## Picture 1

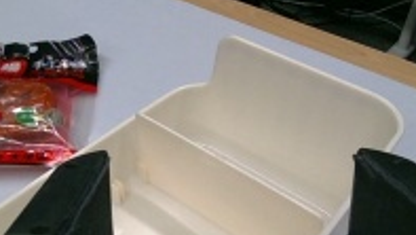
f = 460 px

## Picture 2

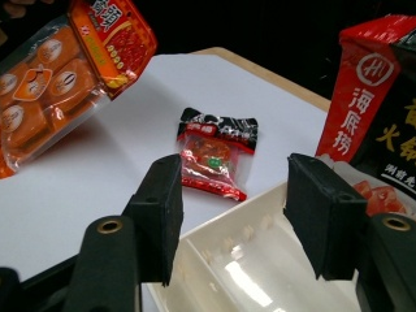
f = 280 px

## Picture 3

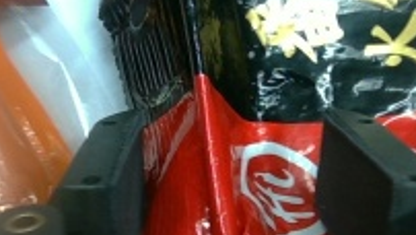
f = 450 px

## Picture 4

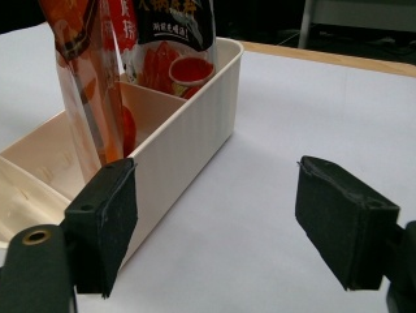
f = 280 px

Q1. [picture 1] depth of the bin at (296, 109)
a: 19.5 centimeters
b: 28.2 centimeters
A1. b: 28.2 centimeters

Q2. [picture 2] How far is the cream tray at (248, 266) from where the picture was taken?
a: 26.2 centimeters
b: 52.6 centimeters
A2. a: 26.2 centimeters

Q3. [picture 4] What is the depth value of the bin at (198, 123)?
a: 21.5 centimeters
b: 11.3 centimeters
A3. a: 21.5 centimeters

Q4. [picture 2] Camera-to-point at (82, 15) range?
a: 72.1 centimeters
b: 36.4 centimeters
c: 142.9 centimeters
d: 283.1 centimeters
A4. b: 36.4 centimeters

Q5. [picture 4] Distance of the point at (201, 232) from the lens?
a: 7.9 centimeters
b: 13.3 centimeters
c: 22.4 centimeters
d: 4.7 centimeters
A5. c: 22.4 centimeters

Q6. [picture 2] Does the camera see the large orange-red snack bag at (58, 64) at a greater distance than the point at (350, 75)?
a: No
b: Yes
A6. b: Yes

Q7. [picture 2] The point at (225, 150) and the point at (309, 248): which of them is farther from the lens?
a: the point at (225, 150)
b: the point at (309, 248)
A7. a: the point at (225, 150)

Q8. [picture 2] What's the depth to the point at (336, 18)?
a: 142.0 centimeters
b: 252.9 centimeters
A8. a: 142.0 centimeters

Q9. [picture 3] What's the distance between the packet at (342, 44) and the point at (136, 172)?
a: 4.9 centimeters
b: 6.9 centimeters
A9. b: 6.9 centimeters

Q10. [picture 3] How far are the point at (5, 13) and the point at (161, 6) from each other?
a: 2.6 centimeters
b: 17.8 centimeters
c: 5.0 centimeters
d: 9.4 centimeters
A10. c: 5.0 centimeters

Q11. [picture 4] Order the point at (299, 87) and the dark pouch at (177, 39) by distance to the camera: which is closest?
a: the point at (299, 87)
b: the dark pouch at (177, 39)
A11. b: the dark pouch at (177, 39)

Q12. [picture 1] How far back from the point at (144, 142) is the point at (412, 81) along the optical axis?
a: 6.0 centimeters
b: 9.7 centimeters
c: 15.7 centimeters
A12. c: 15.7 centimeters

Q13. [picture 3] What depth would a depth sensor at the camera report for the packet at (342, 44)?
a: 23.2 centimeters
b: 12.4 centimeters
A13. b: 12.4 centimeters

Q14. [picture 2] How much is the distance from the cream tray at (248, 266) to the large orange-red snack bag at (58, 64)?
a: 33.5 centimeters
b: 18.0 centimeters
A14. a: 33.5 centimeters

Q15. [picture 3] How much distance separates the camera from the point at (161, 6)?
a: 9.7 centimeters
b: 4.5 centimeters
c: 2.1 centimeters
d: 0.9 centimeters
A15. a: 9.7 centimeters

